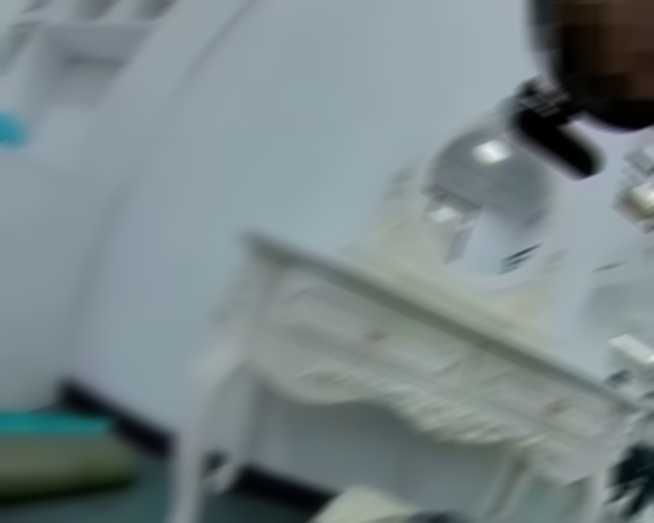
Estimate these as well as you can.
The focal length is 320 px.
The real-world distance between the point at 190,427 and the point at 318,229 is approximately 0.653 m.
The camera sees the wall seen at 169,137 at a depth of 1.119 m.
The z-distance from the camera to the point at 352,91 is 1.092 m.
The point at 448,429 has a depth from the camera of 0.497 m.
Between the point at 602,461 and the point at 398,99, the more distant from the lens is the point at 398,99.
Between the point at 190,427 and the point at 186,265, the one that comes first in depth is the point at 190,427.
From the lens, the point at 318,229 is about 1.012 m away.
